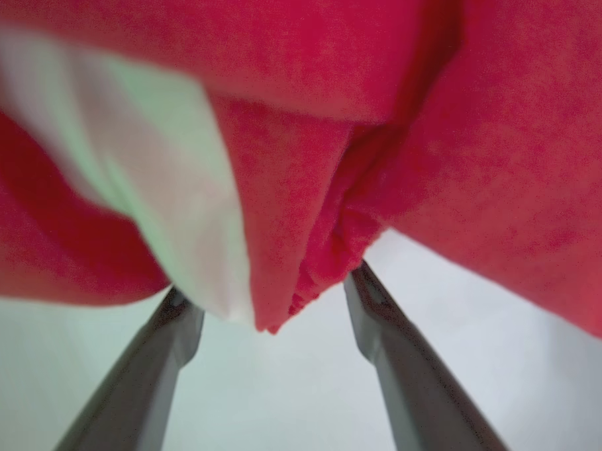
The distance between the camera and the point at (548, 401) comes out to 0.162 m.
The point at (513, 372) is at a depth of 0.160 m.
The scene depth at the point at (517, 381) is 0.160 m.
The point at (548, 401) lies at a distance from the point at (585, 385) of about 0.020 m.
From the lens, the point at (486, 379) is about 0.159 m away.
